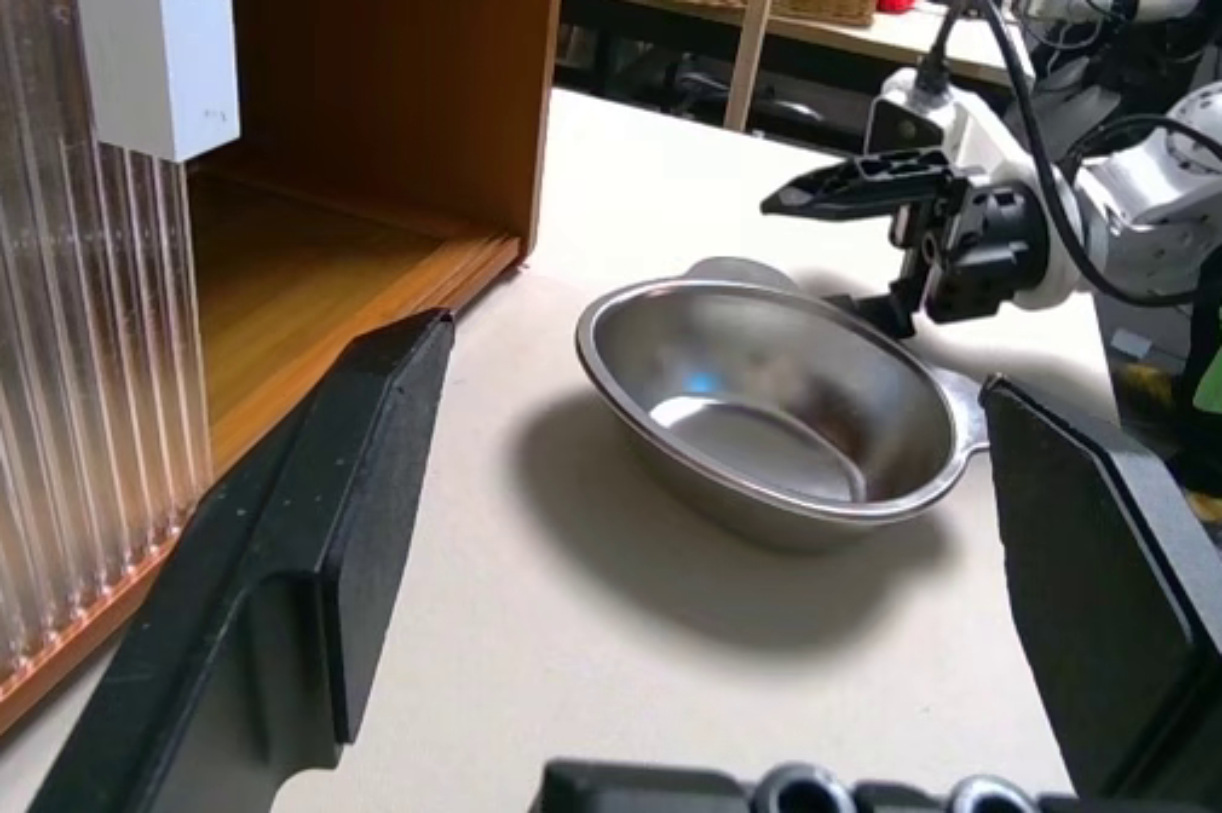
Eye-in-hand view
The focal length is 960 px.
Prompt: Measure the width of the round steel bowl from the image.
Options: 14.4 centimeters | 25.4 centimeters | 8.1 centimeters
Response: 14.4 centimeters

